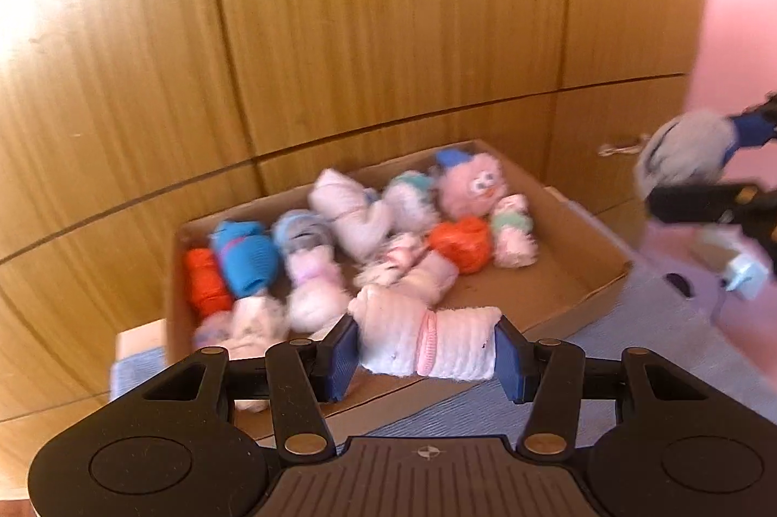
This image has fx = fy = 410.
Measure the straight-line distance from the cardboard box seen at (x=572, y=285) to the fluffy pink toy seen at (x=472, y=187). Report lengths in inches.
The 3D distance between the cardboard box seen at (x=572, y=285) and the fluffy pink toy seen at (x=472, y=187) comes to 5.1 in.

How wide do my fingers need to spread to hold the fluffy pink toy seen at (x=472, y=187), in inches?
Edge to edge, the fluffy pink toy seen at (x=472, y=187) spans 2.7 in.

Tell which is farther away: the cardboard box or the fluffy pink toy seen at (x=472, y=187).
Between the cardboard box and the fluffy pink toy seen at (x=472, y=187), the object deeper in the scene is the fluffy pink toy.

